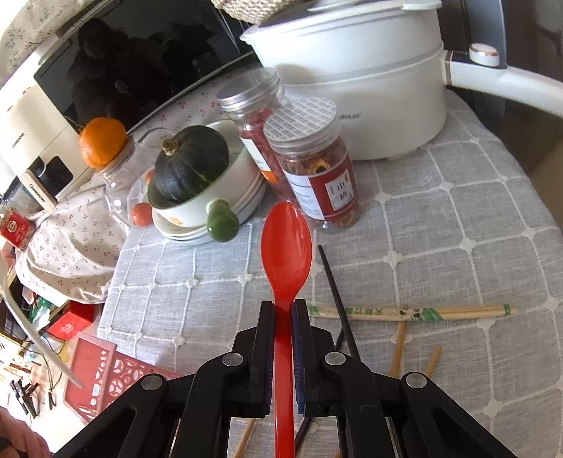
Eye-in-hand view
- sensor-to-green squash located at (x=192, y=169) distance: 25.9 cm.
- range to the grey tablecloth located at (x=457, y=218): 20.5 cm.
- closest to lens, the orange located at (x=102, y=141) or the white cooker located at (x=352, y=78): The white cooker.
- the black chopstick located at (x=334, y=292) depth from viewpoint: 21.0 cm.
